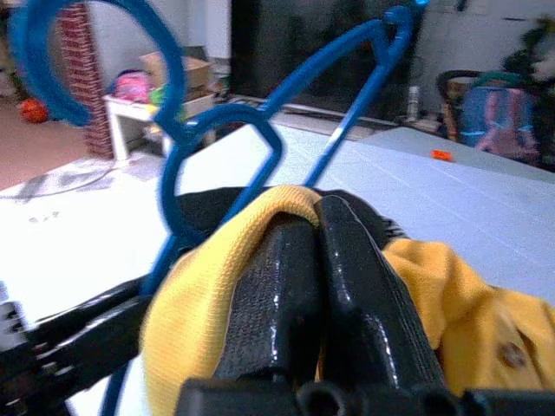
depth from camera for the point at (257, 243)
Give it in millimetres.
76 millimetres.
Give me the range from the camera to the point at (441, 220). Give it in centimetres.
50.2 centimetres.
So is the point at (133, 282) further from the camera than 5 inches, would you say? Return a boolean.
True
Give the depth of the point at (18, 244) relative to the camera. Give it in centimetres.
37.3 centimetres.
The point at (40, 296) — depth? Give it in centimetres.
31.9 centimetres.
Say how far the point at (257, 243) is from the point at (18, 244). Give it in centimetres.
40.5 centimetres.
